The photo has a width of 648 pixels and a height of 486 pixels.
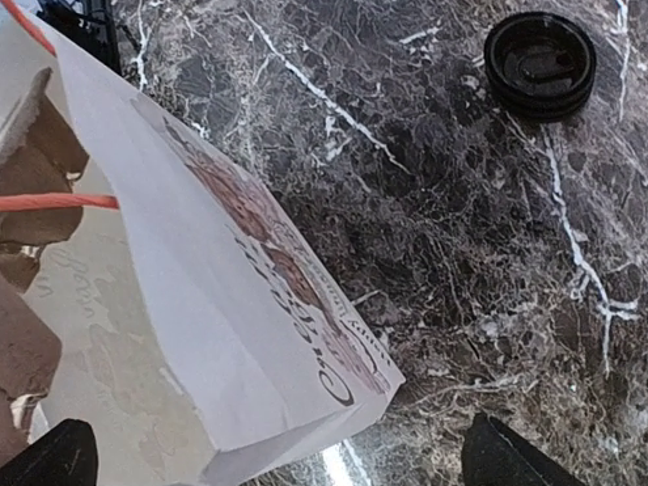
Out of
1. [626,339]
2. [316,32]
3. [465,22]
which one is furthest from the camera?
[316,32]

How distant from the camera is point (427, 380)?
0.316 metres

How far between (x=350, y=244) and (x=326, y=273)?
0.032 meters

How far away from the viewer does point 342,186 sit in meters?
0.373

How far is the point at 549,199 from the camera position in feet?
1.027

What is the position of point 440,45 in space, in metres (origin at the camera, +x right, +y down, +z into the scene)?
(0.109, -0.176, 0.370)

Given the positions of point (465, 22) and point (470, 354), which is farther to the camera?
point (465, 22)

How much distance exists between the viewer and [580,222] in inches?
11.86

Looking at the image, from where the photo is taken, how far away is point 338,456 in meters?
0.322

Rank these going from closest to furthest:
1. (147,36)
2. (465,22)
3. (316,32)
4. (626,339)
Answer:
(626,339), (465,22), (316,32), (147,36)

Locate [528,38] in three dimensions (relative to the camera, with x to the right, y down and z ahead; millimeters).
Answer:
(170, -162, 315)

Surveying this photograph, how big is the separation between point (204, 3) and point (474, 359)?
0.494 m

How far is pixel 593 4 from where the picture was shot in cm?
32.7

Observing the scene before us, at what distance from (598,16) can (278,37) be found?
1.058 ft

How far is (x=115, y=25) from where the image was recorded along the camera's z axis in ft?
1.794

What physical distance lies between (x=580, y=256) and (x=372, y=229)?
16.5 centimetres

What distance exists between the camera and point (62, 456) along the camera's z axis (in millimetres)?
75

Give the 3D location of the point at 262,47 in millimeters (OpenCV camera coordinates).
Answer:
(-62, -205, 437)

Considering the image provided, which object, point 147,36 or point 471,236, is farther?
point 147,36

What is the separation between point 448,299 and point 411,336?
3.8 cm

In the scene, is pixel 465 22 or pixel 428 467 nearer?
pixel 428 467

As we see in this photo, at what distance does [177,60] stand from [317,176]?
9.73 inches

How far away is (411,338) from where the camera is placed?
32.7cm
